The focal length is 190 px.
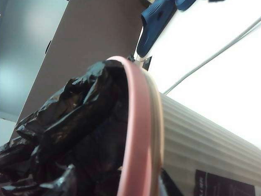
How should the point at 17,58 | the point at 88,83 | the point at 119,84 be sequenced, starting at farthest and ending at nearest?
the point at 17,58, the point at 88,83, the point at 119,84

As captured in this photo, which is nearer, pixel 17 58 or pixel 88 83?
pixel 88 83

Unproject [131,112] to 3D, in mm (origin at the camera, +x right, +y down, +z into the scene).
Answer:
(0, 10, 123)

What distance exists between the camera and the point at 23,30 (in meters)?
4.921

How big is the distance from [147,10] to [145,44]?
127 mm

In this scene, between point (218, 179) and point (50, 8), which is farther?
point (50, 8)

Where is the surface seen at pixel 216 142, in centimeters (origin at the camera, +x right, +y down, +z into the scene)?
(8.9, 4.5, 19.5)

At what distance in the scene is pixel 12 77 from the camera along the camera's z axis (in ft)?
16.277

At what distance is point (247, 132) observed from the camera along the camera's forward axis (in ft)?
1.070

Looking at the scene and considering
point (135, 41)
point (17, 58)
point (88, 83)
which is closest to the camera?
point (88, 83)

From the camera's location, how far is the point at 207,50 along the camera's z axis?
487 mm

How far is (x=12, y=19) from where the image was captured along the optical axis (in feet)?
15.712

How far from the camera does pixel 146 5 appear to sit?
91.0 cm

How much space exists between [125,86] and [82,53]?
635mm

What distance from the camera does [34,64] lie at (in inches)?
202.25

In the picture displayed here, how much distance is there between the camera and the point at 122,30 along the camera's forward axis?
2.743 ft

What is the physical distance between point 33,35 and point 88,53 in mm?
5104

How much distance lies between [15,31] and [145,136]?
5.805 m

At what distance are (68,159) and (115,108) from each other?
0.049 metres

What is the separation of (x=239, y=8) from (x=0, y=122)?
235.9 centimetres

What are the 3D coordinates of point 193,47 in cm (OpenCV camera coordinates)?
(18.2, -14.5, 54.2)

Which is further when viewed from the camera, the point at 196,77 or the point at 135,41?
the point at 135,41

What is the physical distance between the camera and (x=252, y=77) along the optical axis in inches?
13.94
